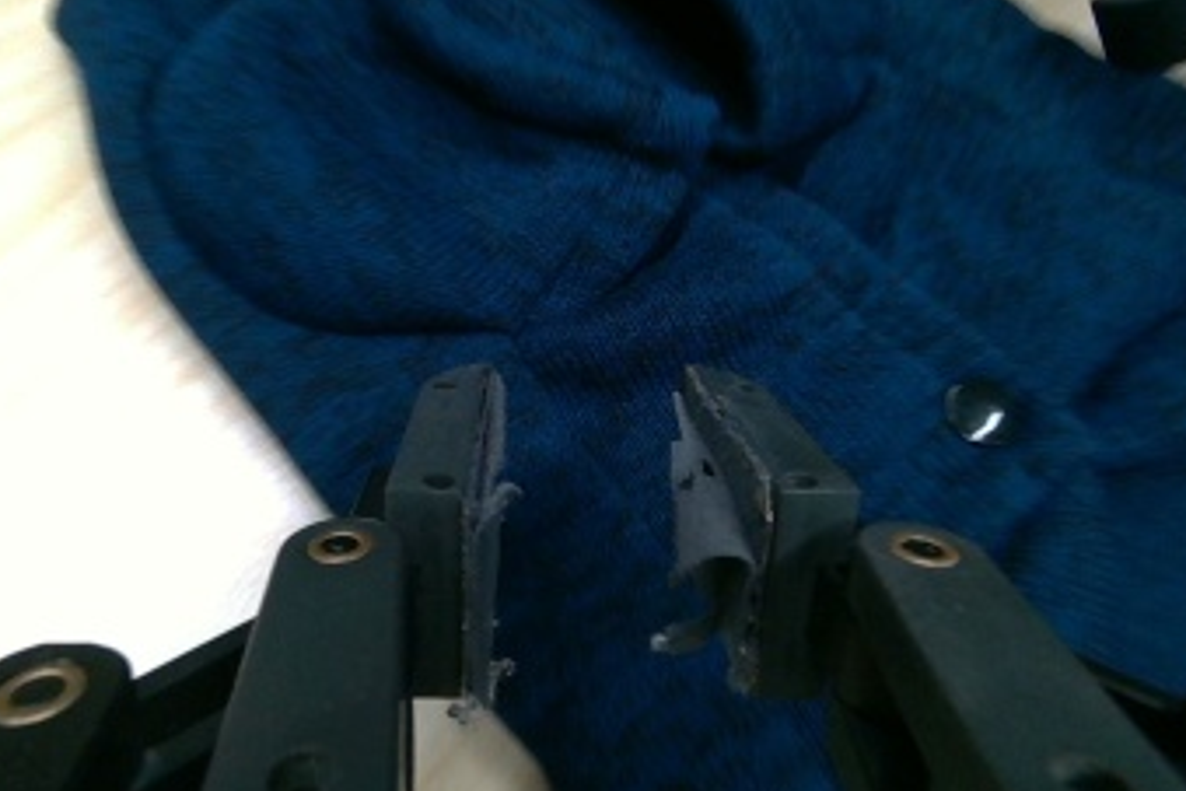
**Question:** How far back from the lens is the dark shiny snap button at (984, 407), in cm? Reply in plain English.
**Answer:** In camera coordinates, the dark shiny snap button at (984, 407) has a depth of 13.0 cm.

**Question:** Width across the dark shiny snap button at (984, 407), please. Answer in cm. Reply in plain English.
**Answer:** The dark shiny snap button at (984, 407) measures 1.2 cm across.

